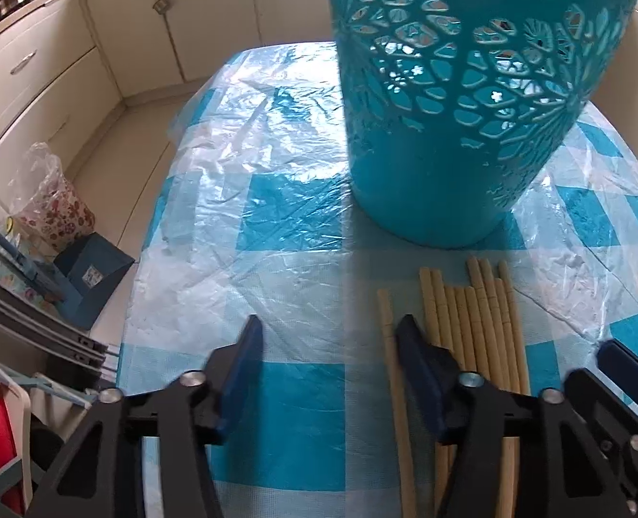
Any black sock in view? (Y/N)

N

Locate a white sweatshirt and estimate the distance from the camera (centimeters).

not visible

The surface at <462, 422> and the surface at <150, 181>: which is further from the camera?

the surface at <150, 181>

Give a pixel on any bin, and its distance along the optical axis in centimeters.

<464, 94>, 6 cm

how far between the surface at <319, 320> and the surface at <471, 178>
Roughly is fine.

8 cm

